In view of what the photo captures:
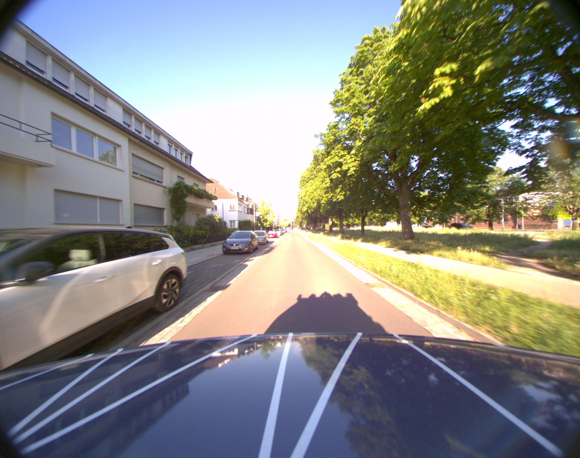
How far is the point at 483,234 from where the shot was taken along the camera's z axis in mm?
13057

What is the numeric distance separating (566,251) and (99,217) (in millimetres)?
19184

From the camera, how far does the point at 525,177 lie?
328 inches

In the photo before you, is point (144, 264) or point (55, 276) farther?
point (144, 264)

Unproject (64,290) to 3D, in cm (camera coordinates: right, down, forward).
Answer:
(-250, 65, 225)

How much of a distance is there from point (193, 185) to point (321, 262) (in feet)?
47.6

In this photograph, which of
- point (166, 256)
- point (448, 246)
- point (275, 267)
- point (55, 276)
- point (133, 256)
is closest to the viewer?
point (55, 276)

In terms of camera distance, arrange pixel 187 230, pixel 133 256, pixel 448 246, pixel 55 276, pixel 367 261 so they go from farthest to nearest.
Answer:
1. pixel 187 230
2. pixel 448 246
3. pixel 367 261
4. pixel 133 256
5. pixel 55 276

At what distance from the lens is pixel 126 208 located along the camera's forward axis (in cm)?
1180

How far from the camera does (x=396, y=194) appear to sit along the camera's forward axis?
15935 millimetres

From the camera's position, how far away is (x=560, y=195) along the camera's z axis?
23.3 meters

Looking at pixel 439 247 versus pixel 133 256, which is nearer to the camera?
pixel 133 256

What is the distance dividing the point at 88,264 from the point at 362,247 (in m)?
9.99

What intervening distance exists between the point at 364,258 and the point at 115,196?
13.1 meters

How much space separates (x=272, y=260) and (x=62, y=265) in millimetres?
8232

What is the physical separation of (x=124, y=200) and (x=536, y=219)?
62.3 m

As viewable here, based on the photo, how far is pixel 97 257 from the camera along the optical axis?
2.75 meters

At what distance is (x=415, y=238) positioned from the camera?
13.2 m

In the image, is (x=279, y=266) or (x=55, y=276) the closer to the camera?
(x=55, y=276)

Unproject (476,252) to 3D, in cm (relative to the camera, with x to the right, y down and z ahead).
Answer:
(678, 79, 747)

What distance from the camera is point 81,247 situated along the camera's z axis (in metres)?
2.65

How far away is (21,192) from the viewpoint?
286 inches

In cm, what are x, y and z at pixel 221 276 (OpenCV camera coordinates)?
(-254, 164, 745)
